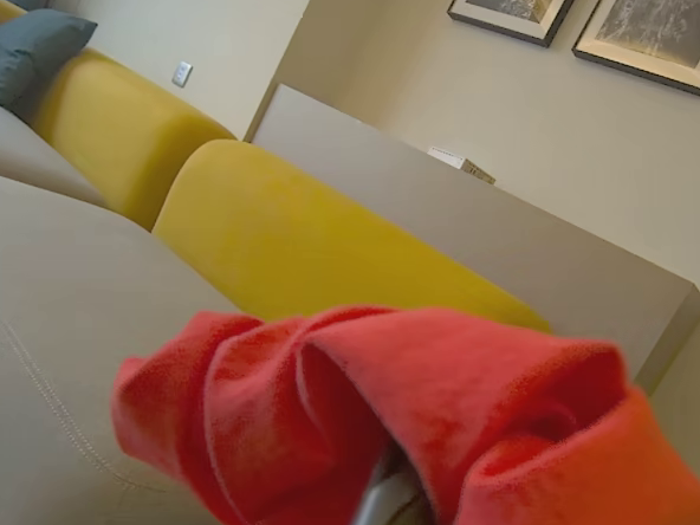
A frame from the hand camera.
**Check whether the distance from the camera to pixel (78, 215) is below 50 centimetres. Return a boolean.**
false

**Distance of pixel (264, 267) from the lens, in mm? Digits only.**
1323

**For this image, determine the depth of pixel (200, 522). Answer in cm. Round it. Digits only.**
66

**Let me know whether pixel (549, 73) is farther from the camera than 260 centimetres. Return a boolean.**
false

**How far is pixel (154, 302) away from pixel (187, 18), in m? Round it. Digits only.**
1.63

